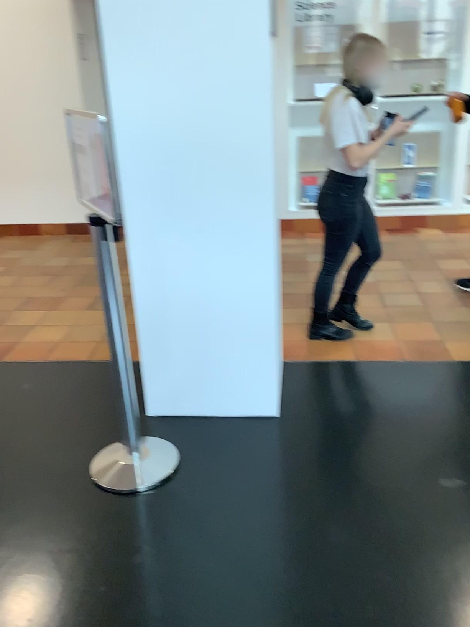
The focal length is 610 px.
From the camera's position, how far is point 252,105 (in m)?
2.27

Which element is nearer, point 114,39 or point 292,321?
point 114,39

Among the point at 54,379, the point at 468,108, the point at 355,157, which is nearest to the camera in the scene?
the point at 355,157

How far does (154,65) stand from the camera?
2.25m

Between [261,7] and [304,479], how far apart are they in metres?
1.74

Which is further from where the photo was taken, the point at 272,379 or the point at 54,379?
the point at 54,379

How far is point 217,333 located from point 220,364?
0.15m

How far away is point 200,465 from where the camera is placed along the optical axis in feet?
8.14

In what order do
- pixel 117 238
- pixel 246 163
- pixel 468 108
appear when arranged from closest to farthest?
1. pixel 117 238
2. pixel 246 163
3. pixel 468 108

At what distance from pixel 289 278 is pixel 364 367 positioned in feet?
4.94

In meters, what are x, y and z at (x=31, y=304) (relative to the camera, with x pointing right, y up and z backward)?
(-1.44, 0.06, -4.34)

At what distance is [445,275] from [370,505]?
2.69m

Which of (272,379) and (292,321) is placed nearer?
(272,379)

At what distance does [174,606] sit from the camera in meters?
1.83

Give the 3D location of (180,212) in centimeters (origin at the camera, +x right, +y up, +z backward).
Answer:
(-22, 41, -247)

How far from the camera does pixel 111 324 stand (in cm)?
225

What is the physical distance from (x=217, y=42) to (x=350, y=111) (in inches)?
36.6

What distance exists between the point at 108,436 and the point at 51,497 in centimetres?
42

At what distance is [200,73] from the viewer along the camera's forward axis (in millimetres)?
2248

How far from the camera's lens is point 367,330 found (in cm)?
361

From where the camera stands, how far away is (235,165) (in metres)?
2.37

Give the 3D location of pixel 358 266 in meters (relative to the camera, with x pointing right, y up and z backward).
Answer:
(0.67, 0.25, -3.31)

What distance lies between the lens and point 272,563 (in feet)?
6.45
